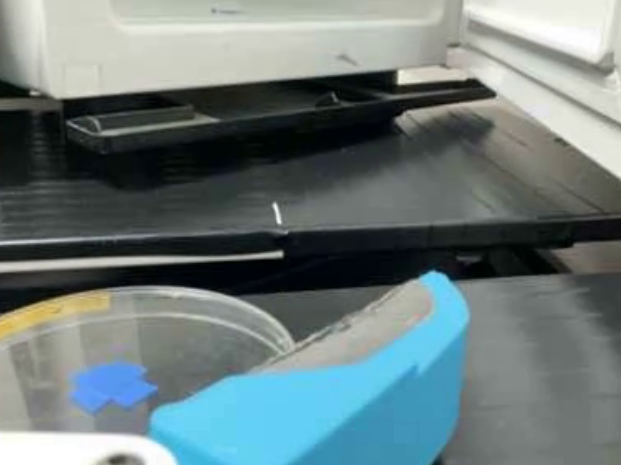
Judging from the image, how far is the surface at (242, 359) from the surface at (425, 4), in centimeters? 40.8cm
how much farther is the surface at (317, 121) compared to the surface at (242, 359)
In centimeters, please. 22.7cm
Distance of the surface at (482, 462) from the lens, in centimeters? 16.4cm
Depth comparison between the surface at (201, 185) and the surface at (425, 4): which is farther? The surface at (425, 4)
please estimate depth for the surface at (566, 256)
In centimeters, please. 34.2cm
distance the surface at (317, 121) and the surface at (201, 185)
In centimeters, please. 9.2cm
